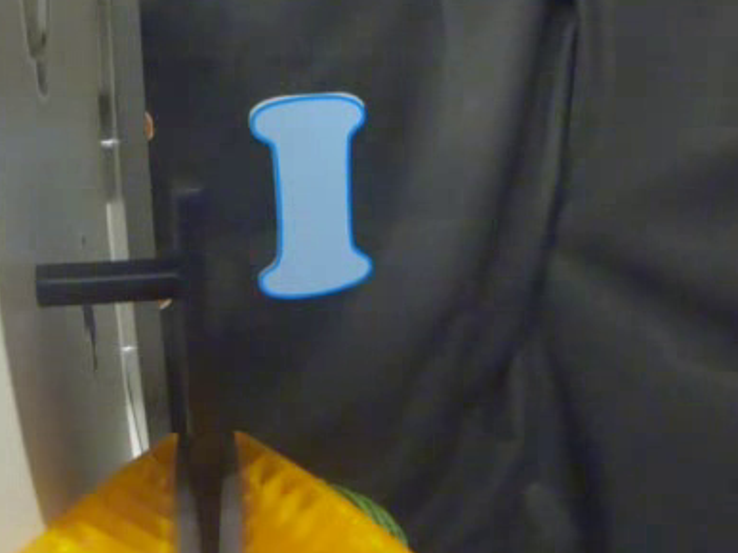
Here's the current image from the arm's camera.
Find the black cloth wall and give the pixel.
column 687, row 248
